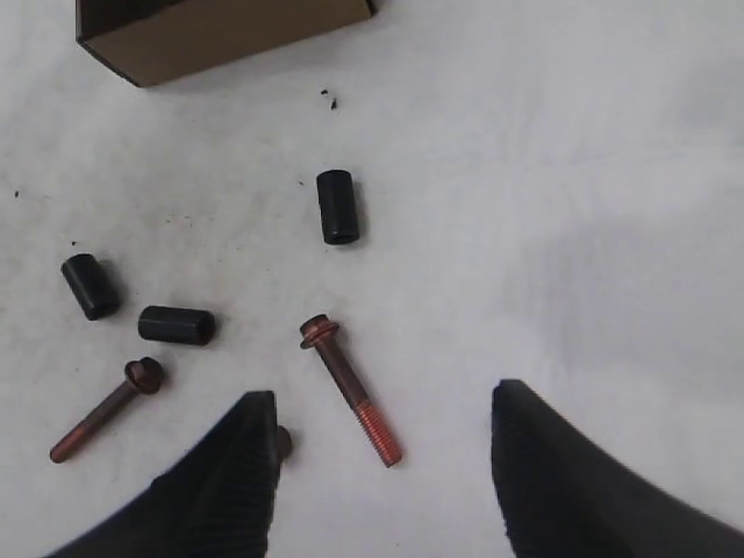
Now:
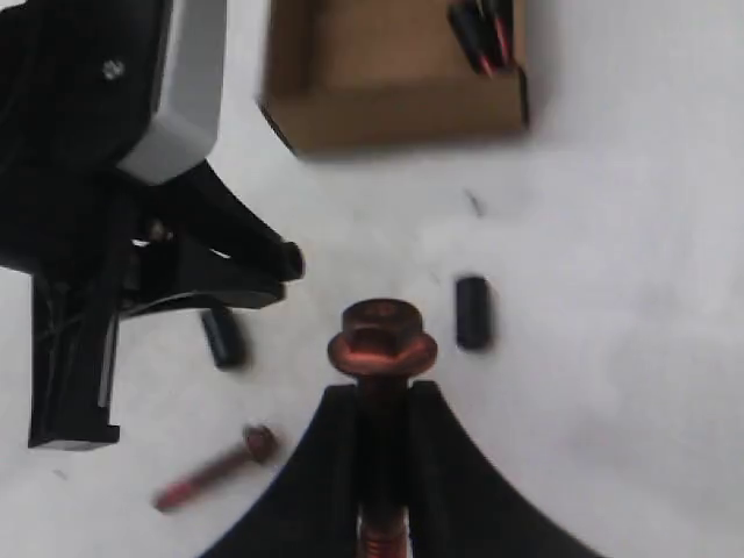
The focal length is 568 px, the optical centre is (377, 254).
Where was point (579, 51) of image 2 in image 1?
out of view
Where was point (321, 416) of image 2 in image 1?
on the gripper
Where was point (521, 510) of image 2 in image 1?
on the gripper
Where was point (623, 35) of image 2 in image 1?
out of view
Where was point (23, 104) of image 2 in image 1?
out of view
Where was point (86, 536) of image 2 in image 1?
out of view
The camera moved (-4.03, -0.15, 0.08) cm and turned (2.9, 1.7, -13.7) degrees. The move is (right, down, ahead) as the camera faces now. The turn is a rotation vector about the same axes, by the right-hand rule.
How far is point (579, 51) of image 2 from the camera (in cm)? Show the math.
In image 1: out of view, so can't triangulate
Depth by eye ≈ 27.6 cm
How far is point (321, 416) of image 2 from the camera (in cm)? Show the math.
In image 1: it moves with the camera, so can't triangulate
Depth by eye ≈ 10.2 cm
